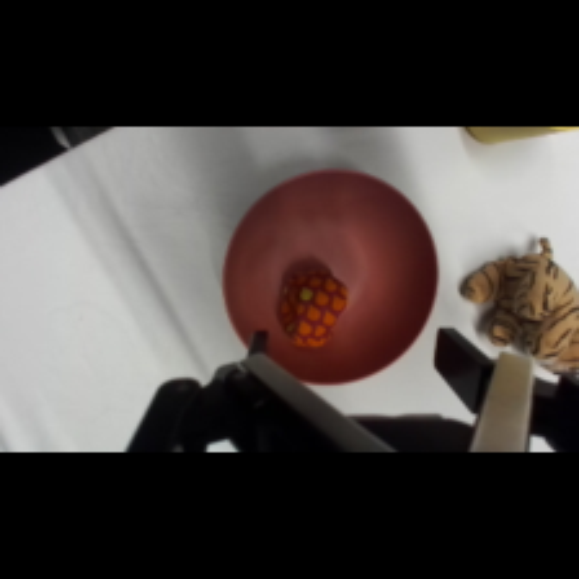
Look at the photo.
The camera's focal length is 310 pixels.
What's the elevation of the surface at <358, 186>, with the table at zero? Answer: 44 mm
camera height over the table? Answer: 300 mm
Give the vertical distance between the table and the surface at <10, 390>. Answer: 0 mm
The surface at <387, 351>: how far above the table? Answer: 50 mm
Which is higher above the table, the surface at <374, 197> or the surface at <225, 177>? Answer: the surface at <374, 197>
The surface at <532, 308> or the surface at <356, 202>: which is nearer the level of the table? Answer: the surface at <356, 202>
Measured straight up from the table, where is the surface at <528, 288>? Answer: 64 mm
